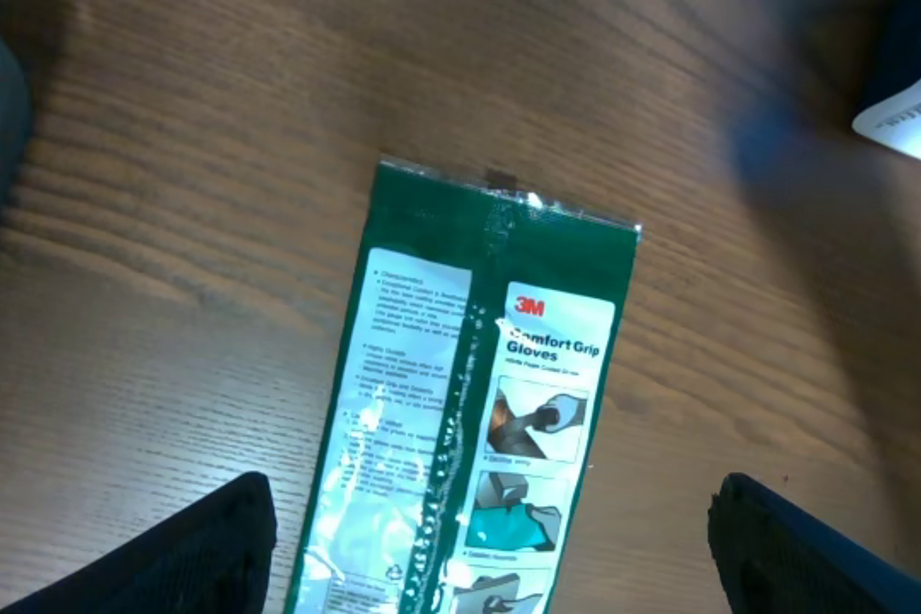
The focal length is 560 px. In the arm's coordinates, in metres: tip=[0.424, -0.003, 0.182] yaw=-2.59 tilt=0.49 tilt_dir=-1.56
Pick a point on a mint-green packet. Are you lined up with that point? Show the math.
Mint-green packet: pixel (493, 272)
Going straight down, the gripper lands at: (392, 361)
Error right in the image: about 0.050 m
Error up in the image: about 0.043 m
Image right, in the arm's axes = (cos(yaw), sin(yaw)) = (cos(-2.59), sin(-2.59)) = (-0.852, -0.524)
Image up, in the arm's axes = (-sin(yaw), cos(yaw)) = (0.524, -0.852)
Move = error right * image right + error up * image up = 0.050 * (-0.852, -0.524) + 0.043 * (0.524, -0.852) = (-0.020, -0.063) m
Goal = tip + move = (0.424, -0.003) + (-0.020, -0.063) = (0.404, -0.066) m
Length of the move = sqrt((-0.020)^2 + (-0.063)^2) = 0.066 m
Lined up (within 0.02 m)? 0.066 >= 0.02, so no
